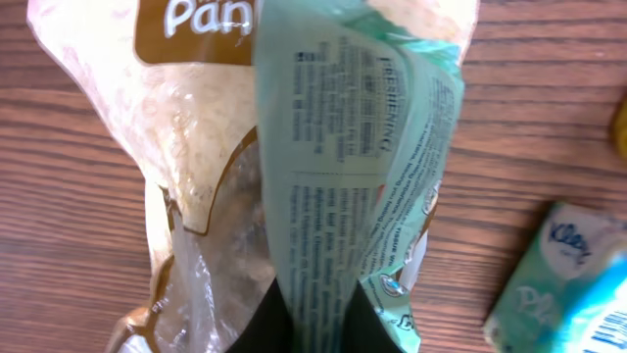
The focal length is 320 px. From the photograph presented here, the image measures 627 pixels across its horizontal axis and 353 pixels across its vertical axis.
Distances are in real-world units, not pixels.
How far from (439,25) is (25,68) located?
16.7cm

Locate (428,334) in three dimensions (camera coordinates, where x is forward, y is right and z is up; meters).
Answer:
(0.159, 0.057, -0.079)

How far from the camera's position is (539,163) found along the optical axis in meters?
0.131

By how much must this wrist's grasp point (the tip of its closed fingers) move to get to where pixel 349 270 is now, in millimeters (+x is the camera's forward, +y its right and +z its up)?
(-24, 9, 13)

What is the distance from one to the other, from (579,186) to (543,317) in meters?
0.057

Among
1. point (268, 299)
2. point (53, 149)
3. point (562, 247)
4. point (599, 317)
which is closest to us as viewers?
point (268, 299)

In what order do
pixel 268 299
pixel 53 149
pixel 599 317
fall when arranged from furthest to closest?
pixel 53 149 → pixel 599 317 → pixel 268 299

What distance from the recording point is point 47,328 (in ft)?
0.566

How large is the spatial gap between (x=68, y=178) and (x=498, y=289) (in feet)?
0.682

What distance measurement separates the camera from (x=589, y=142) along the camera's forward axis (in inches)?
5.02

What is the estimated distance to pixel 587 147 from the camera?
0.128m

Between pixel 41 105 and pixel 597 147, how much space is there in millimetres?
234

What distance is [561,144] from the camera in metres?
0.128

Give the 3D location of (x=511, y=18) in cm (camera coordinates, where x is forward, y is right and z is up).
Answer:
(11.6, 7.3, 5.9)

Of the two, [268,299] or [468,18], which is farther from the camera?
[468,18]

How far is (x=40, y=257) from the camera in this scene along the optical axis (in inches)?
6.27

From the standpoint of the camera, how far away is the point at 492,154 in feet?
0.431

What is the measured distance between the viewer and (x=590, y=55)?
11.8 centimetres

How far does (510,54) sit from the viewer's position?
0.120m

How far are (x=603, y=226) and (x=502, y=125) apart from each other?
0.162 ft

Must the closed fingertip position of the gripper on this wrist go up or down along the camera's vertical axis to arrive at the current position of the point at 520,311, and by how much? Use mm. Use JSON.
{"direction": "down", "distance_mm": 22}

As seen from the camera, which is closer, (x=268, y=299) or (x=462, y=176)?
(x=268, y=299)

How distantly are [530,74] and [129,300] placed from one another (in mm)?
212

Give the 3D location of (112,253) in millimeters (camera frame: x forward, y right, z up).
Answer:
(156, -100, -38)

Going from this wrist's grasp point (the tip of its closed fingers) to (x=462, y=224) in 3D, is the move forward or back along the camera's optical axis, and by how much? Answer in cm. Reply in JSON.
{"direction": "forward", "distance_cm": 4.6}

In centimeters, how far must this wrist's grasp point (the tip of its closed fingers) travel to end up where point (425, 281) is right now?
7.9
